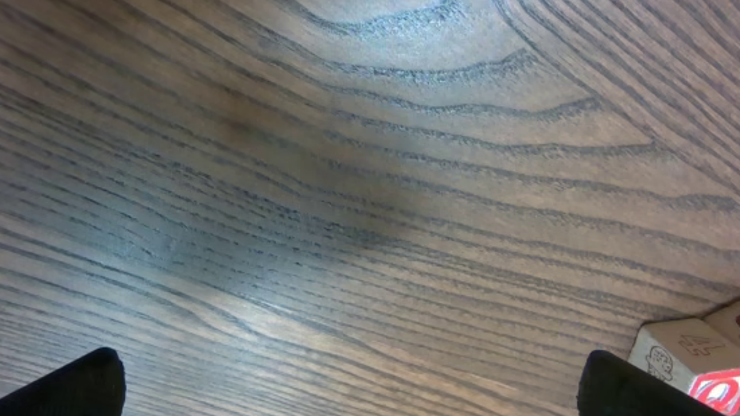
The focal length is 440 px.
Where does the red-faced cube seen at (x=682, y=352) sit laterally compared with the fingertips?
14.4cm right.
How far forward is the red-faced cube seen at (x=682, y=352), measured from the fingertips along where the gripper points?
That'd be 6.9cm.
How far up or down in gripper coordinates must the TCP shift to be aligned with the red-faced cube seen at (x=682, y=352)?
Shift 5.9cm down.
